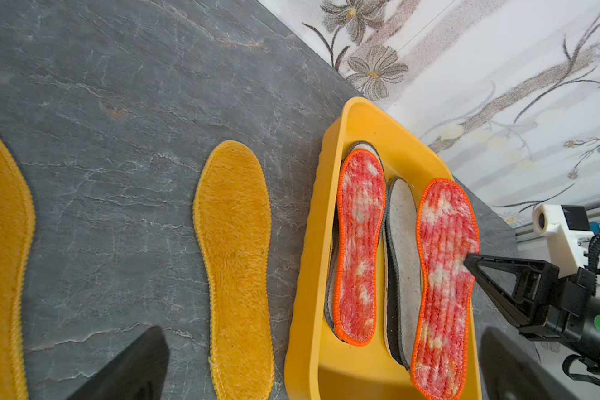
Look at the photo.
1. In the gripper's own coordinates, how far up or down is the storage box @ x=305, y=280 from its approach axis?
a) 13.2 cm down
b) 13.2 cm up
a
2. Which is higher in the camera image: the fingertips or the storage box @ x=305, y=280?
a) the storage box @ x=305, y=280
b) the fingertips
a
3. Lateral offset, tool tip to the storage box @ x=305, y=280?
2.0 cm to the left
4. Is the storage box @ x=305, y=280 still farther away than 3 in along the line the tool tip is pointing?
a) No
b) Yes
b
